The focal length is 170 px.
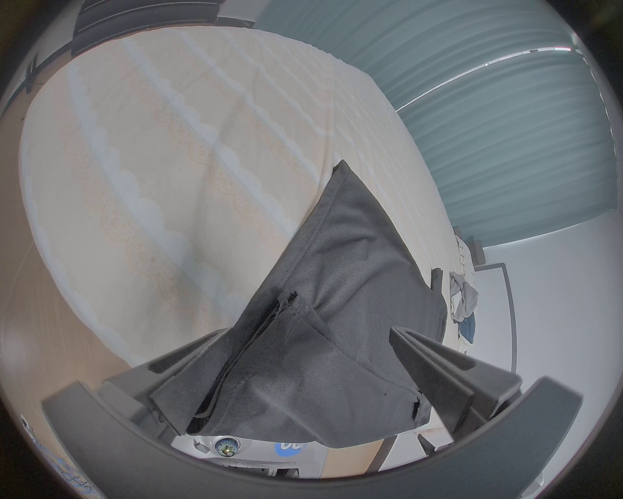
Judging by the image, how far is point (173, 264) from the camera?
0.281ft

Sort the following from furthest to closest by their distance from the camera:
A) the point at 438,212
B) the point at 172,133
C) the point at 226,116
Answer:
the point at 438,212 → the point at 226,116 → the point at 172,133

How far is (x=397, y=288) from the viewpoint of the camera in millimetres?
247

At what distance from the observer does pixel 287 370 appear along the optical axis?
11.3cm

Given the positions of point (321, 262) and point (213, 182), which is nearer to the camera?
point (213, 182)

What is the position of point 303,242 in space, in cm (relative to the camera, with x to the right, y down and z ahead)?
(-0.6, -0.6, 14.5)

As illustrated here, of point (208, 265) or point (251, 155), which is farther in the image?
point (251, 155)

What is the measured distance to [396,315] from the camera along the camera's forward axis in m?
0.23

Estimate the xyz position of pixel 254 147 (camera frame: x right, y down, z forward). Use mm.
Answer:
(-52, -97, 140)

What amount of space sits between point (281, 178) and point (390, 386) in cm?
31.0

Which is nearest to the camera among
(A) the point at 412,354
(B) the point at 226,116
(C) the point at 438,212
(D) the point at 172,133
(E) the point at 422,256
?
(A) the point at 412,354

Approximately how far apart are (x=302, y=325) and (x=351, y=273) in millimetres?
80

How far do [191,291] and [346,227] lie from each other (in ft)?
0.52

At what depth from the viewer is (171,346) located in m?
0.07

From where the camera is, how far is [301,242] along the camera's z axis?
14.4 centimetres

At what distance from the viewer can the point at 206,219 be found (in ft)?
0.34

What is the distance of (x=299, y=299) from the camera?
5.21 inches

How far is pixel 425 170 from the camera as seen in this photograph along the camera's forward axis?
2.719 ft

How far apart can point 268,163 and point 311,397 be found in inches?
8.48

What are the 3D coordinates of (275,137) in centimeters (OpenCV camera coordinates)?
(-3.7, -12.0, 15.8)

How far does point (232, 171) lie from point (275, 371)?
0.16 meters

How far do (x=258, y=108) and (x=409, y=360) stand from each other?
0.26 m

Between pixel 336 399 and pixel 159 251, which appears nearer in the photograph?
pixel 159 251
